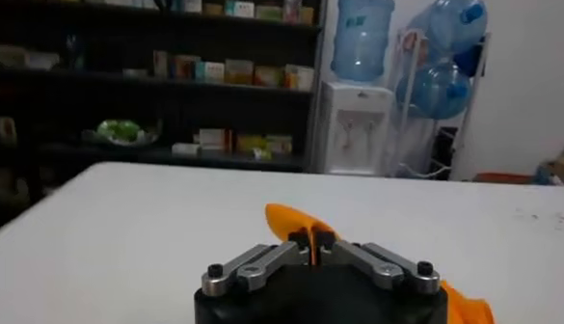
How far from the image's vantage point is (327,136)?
5.221 ft

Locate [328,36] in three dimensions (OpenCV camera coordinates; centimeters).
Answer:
(26.1, -70.6, 176.2)

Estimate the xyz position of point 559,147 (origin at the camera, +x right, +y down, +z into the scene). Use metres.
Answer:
(1.908, -0.102, 2.073)

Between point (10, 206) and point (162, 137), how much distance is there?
35.40 inches

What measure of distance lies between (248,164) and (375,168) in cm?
67.0

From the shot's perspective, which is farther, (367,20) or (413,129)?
(413,129)

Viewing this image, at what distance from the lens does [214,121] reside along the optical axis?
6.099 ft

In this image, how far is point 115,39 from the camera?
67.95 inches

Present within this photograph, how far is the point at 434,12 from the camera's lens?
1.43 meters

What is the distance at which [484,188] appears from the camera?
2.251ft

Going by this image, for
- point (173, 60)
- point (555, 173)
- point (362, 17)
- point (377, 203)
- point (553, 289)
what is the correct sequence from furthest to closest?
point (555, 173) → point (173, 60) → point (362, 17) → point (377, 203) → point (553, 289)

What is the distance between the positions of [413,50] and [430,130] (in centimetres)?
64.1

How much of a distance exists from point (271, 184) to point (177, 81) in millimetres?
1155

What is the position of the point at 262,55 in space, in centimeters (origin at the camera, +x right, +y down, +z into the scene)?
(-10.7, -60.1, 178.9)

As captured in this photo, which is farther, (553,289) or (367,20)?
(367,20)

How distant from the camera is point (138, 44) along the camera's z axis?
1.74m

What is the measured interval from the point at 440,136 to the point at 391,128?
0.950ft

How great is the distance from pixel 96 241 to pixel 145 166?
26.6 cm

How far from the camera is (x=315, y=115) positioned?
5.847 feet

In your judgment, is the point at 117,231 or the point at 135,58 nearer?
the point at 117,231

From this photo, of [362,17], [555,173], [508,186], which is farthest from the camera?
[555,173]

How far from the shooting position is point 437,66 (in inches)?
62.81

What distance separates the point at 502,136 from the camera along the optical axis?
80.00 inches
